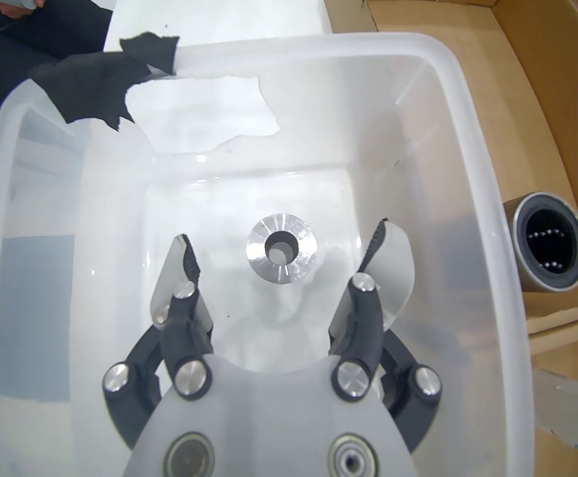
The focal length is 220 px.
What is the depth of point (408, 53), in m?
0.085
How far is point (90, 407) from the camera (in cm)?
14.6
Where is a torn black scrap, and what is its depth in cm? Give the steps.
Position in the image: (91, 85)
Edges: (102, 52), (123, 117)
Size in pixels = sqrt((123 - 102)^2 + (117 - 52)^2) = 68 px
True size ≈ 2.9 cm
Depth = focal length * true size / size in pixels = 220 * 2.9 / 68 = 9.4 cm
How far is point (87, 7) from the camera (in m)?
0.295
